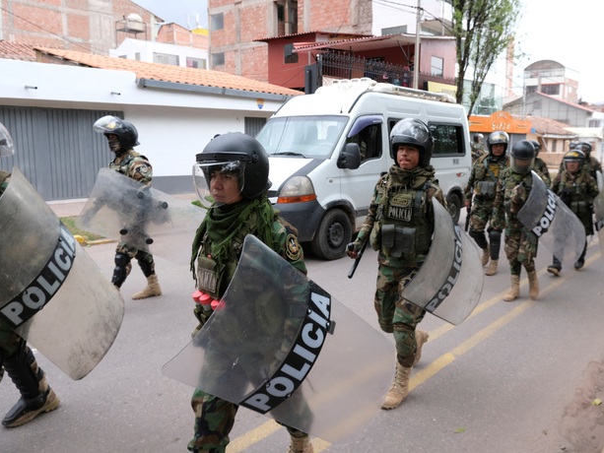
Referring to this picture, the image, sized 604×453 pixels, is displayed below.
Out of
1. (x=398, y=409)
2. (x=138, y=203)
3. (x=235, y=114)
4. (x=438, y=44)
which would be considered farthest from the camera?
(x=438, y=44)

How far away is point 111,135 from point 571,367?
4496 mm

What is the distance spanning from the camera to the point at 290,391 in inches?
78.4

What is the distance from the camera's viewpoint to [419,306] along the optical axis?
3.36 meters

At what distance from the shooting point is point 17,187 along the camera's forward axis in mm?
2419

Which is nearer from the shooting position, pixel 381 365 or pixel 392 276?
pixel 381 365

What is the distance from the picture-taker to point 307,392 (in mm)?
2047

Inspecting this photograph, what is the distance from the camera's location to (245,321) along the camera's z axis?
1911mm

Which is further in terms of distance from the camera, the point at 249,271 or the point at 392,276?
the point at 392,276

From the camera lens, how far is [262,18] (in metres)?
35.1

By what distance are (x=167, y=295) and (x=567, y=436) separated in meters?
4.15

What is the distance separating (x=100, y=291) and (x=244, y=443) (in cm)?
120

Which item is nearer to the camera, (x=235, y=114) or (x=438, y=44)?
(x=235, y=114)

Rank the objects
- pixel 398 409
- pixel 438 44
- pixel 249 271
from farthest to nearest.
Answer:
pixel 438 44
pixel 398 409
pixel 249 271

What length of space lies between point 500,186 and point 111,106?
36.5 feet

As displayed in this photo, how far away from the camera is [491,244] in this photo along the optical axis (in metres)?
6.96

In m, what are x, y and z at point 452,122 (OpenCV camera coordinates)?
(2.76, -1.90, 9.66)

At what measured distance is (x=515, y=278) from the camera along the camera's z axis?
19.5 ft

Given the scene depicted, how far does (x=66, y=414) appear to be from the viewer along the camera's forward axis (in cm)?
338

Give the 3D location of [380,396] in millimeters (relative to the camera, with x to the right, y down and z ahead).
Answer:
(330, 711, 2214)

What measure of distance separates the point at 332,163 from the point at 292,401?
5.55m

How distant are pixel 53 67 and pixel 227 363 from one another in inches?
502

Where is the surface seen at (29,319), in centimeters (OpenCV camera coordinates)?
(-125, 43, 247)
